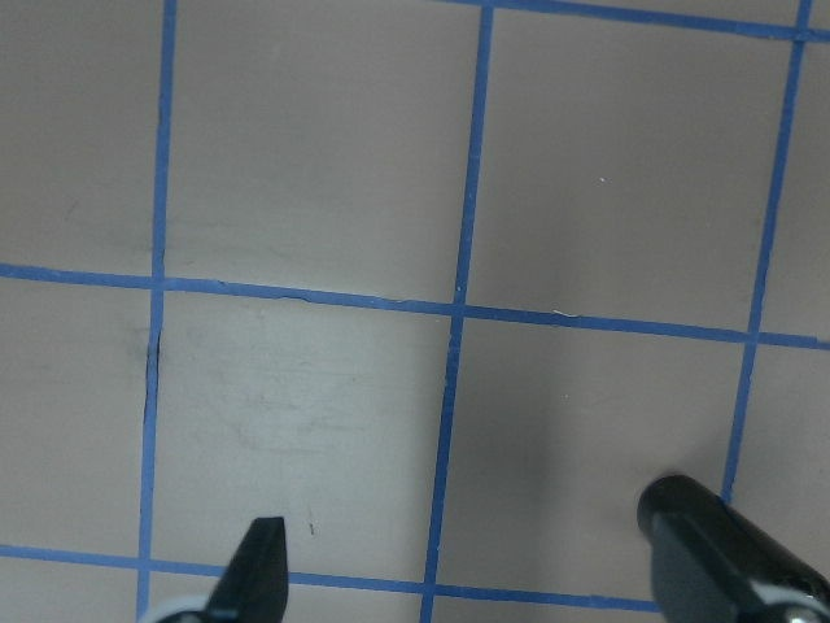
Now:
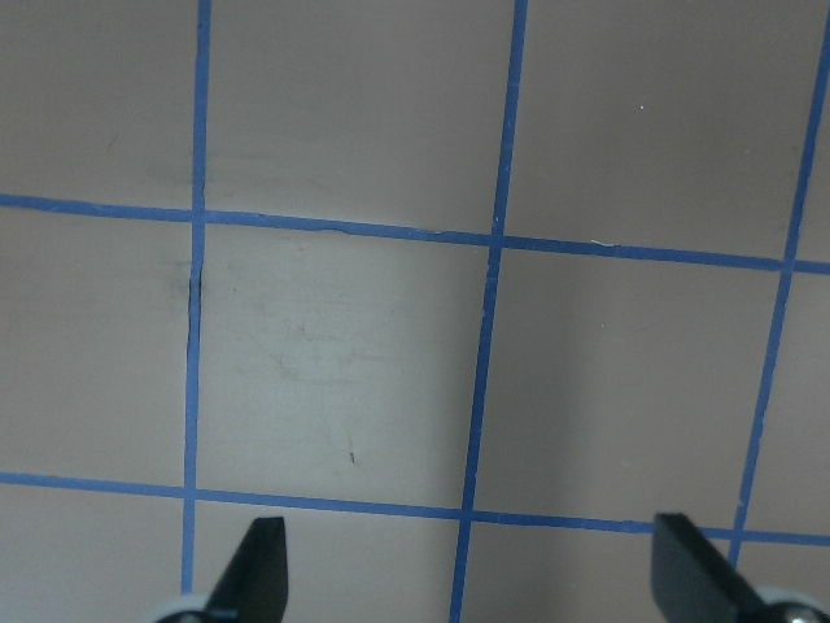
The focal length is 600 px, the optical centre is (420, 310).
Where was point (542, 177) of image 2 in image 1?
[504, 247]
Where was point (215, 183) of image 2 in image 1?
[175, 251]
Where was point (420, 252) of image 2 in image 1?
[382, 321]
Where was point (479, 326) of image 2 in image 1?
[441, 396]
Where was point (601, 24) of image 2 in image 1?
[561, 98]
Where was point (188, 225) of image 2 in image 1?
[147, 291]
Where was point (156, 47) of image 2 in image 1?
[118, 116]
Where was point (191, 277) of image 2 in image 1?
[149, 344]
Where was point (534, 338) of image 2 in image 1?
[497, 408]
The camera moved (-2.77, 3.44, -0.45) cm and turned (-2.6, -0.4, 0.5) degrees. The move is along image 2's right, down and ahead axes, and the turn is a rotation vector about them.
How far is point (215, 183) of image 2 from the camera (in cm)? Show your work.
In image 1: (175, 251)
Lens distortion: small
Corrected for the turn = (175, 251) rotated by (2.6, 0.4, -0.5) degrees = (178, 226)
Disparity in y = 226 − 183 = 43 px
Pixels from centre = 226 − 310 = -84 px
Depth = (focal length × move down − pixels from centre × move ahead) ÷ disparity = (600 × 3.44 − (-84) × (-0.45)) ÷ 43 = (2064 − 37.8) ÷ 43 = 2026.2 ÷ 43 = 47.1 cm
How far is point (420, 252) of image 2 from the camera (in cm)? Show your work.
In image 1: (382, 321)
Lens distortion: small
Corrected for the turn = (382, 321) rotated by (2.6, 0.4, -0.5) degrees = (386, 294)
Disparity in y = 294 − 252 = 42 px
Pixels from centre = 294 − 310 = -16 px
Depth = (focal length × move down − pixels from centre × move ahead) ÷ disparity = (600 × 3.44 − (-16) × (-0.45)) ÷ 42 = (2064 − 7.2) ÷ 42 = 2056.8 ÷ 42 = 49.0 cm
